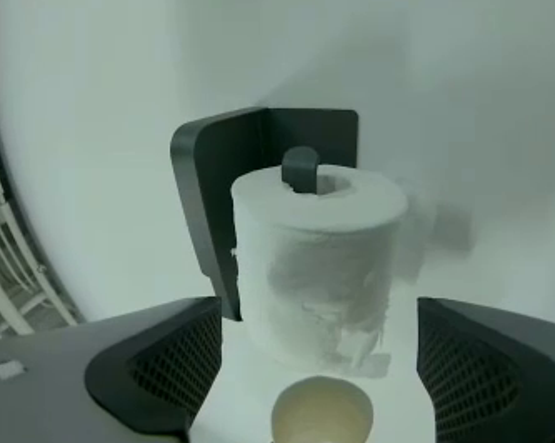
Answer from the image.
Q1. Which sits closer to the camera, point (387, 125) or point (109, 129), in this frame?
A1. Point (387, 125)

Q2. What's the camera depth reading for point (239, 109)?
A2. 18.8 centimeters

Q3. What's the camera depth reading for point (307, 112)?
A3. 16.7 centimeters

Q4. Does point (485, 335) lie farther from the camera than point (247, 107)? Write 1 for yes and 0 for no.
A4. 0

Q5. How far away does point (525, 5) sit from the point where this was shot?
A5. 7.1 centimeters

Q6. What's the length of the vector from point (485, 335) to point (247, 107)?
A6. 19.5 centimeters

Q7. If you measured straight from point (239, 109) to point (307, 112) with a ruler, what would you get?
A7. 5.8 centimeters

